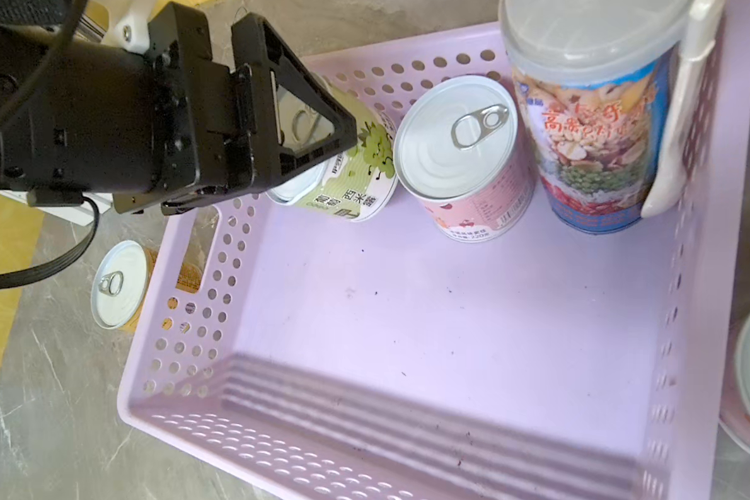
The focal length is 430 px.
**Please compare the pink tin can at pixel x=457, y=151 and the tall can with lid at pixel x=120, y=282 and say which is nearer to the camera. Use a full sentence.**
Of the tall can with lid at pixel x=120, y=282 and the pink tin can at pixel x=457, y=151, the one nearer the lens is the pink tin can.

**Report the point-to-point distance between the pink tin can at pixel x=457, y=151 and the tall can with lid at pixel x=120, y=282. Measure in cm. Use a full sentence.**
The tall can with lid at pixel x=120, y=282 lies at a distance from the pink tin can at pixel x=457, y=151 of about 30.5 cm.

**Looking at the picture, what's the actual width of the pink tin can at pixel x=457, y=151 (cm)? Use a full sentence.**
The true width of the pink tin can at pixel x=457, y=151 is 7.0 cm.

